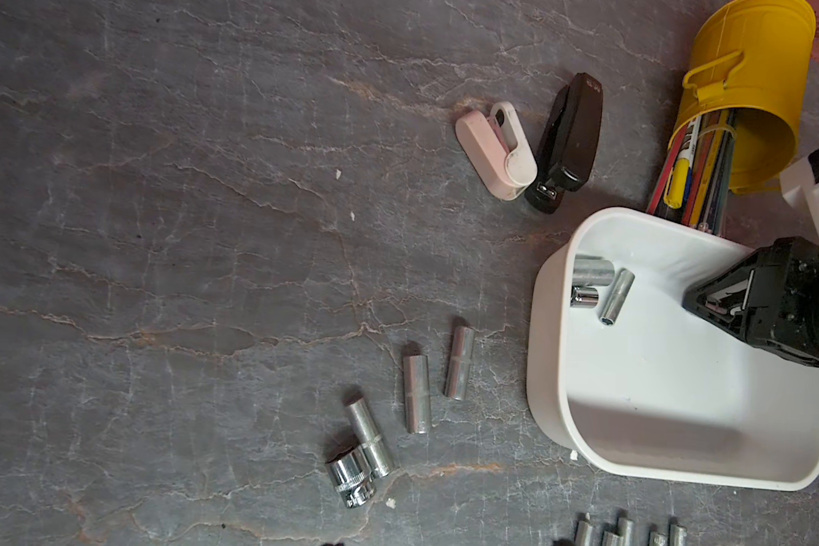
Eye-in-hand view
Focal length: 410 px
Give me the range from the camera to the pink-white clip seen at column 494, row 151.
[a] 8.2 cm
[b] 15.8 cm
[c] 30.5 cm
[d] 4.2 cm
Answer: [c] 30.5 cm
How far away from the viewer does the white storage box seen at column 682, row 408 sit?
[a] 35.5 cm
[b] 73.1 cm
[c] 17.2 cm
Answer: [a] 35.5 cm
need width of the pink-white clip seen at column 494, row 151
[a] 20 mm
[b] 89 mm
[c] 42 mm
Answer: [c] 42 mm
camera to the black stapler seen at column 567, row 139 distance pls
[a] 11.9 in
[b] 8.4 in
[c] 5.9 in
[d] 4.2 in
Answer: [a] 11.9 in
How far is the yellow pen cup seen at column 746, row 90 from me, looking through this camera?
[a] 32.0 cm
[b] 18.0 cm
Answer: [a] 32.0 cm
